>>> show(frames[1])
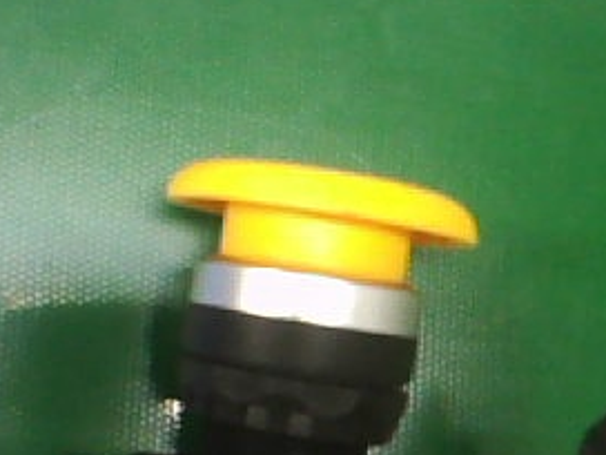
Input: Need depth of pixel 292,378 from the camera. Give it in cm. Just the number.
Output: 12.5
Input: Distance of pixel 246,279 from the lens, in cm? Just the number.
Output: 12.7
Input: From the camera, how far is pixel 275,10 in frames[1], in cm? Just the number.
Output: 16.3
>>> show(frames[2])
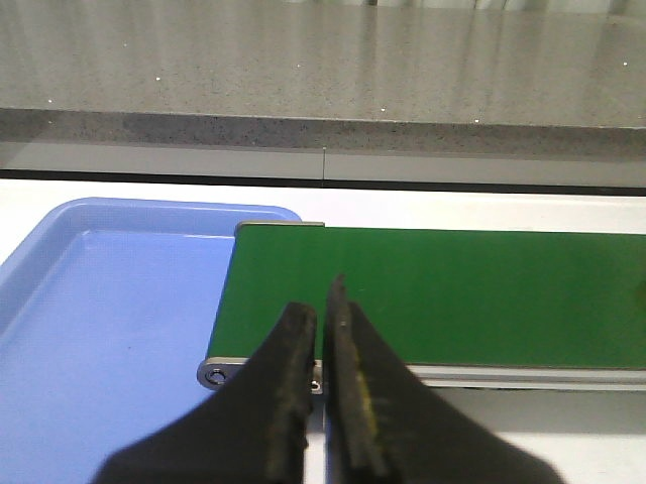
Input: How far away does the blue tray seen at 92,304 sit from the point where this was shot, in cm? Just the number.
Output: 44.7
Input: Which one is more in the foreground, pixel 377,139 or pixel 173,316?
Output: pixel 173,316
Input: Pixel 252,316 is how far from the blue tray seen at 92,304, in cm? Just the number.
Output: 18.3
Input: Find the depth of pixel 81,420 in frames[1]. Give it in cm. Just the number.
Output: 15.1
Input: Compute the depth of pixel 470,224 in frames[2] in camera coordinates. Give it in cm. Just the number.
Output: 56.6
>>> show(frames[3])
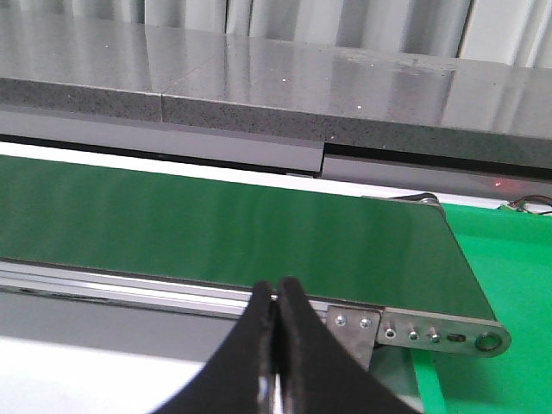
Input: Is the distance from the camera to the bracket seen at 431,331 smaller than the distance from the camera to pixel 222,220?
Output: yes
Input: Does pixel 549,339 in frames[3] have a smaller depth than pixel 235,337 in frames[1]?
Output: no
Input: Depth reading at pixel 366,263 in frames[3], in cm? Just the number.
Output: 31.3
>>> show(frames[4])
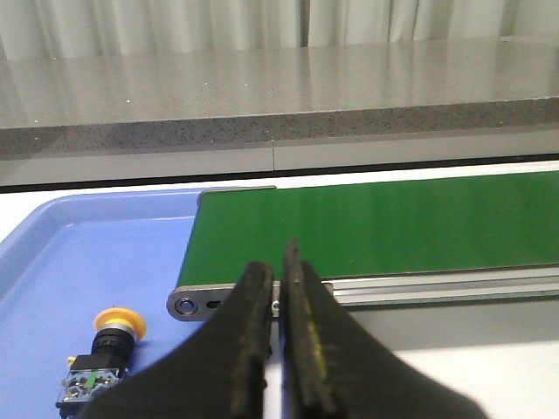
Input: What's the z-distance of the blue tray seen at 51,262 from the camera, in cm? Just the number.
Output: 45.2
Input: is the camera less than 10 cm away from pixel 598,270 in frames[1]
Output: no
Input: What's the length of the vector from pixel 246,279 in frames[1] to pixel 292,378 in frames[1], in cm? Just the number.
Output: 1.3
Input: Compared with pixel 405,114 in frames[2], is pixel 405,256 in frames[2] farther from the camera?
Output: no
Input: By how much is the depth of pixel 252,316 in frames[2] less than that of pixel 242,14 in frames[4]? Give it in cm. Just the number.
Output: 69.3
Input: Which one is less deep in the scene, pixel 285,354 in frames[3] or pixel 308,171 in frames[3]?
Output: pixel 285,354 in frames[3]
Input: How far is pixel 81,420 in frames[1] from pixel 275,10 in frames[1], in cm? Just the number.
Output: 6.6
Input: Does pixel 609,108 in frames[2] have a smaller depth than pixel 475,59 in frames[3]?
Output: yes
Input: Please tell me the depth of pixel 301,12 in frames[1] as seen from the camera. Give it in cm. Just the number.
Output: 16.4
